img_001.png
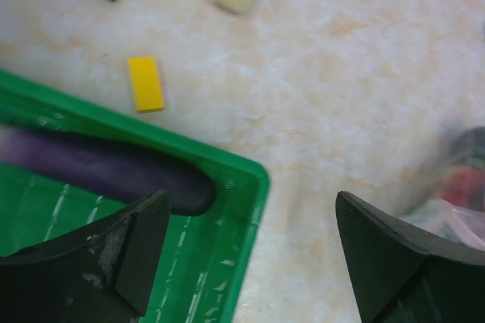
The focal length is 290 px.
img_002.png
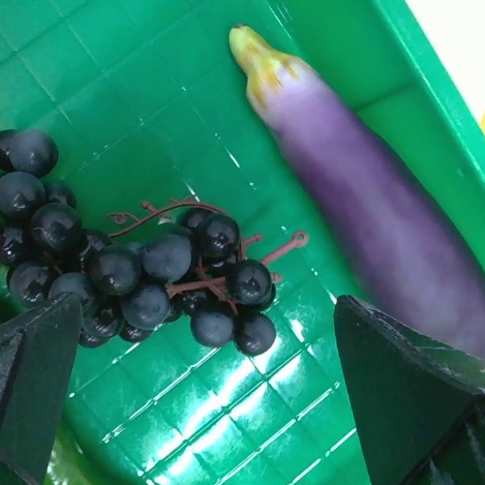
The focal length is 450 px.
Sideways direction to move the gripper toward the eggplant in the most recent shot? right
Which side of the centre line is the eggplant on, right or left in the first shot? left
